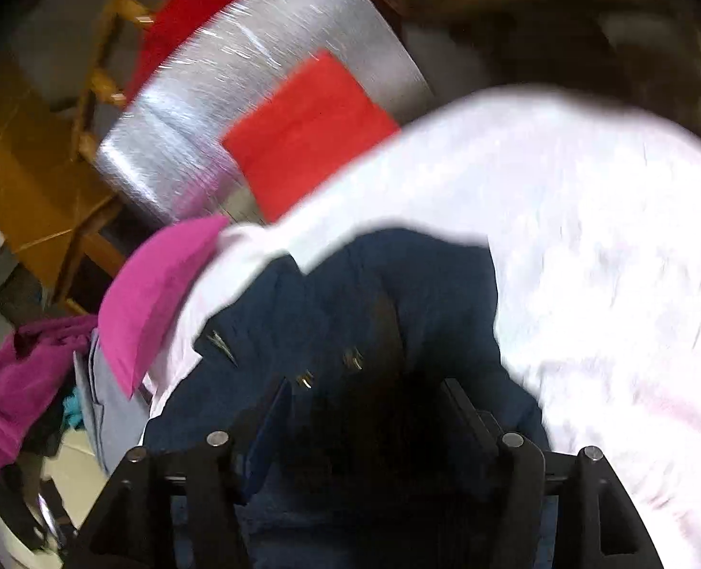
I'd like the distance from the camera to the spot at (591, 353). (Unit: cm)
~11.9 centimetres
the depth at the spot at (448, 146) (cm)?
~37.1 centimetres
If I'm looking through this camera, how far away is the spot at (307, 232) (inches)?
~17.5 inches
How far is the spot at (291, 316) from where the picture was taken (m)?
~0.281 metres
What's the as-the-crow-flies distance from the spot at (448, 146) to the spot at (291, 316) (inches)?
~12.4 inches
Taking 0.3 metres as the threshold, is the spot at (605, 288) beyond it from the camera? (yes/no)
no
